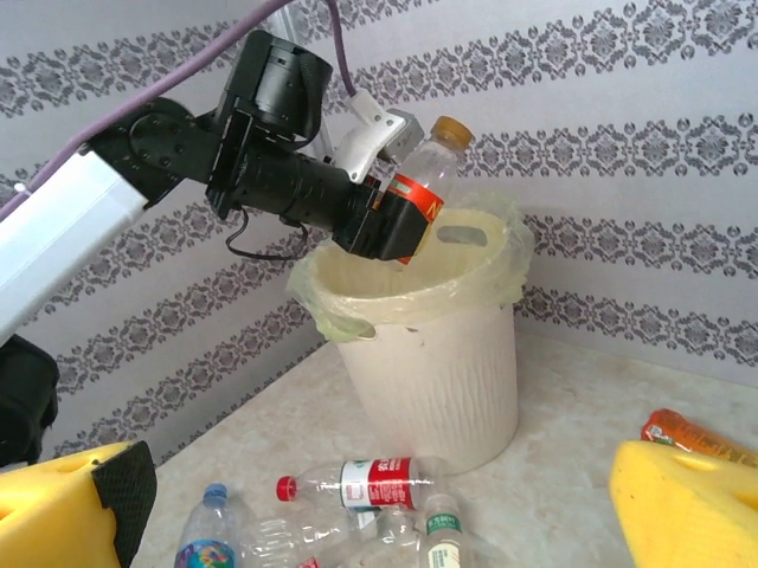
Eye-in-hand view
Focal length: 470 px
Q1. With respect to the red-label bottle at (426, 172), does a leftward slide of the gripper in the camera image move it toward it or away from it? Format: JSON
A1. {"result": "away from it"}

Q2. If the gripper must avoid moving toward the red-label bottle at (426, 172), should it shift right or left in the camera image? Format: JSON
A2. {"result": "left"}

